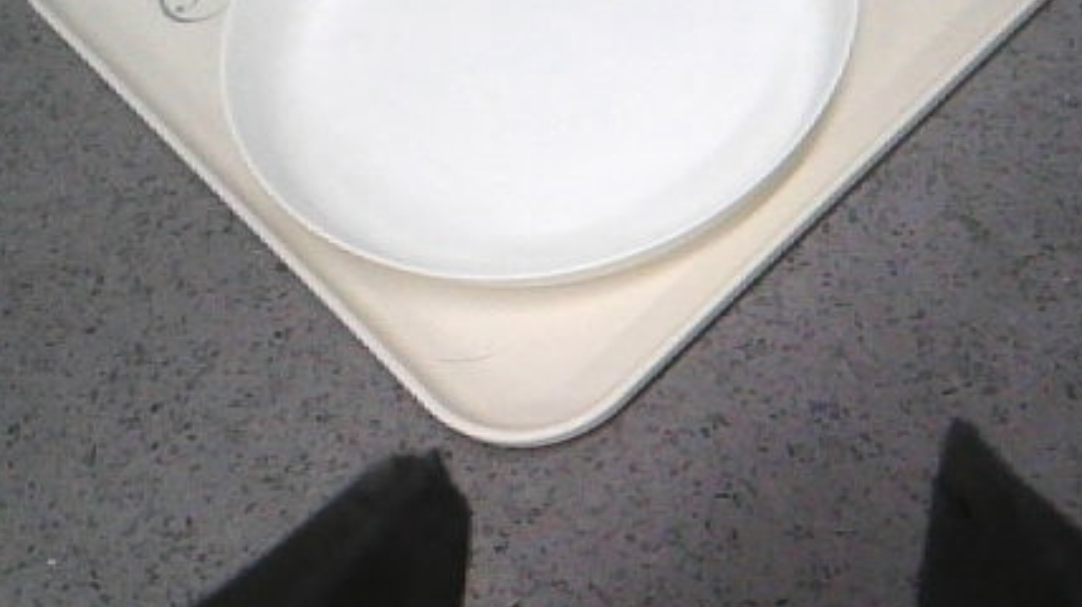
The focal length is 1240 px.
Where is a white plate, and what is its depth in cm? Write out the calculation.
Location: (549, 18)
Edge pixels: (226, 30), (853, 30)
Span in pixels = 853 - 226 = 627 px
True span ~ 18.2 cm
Distance from the camera = focal length * true span / span in pixels = 1240 * 18.2 / 627 = 36.0 cm
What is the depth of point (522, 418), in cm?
31.2
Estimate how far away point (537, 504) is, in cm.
30.3
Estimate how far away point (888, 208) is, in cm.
33.2
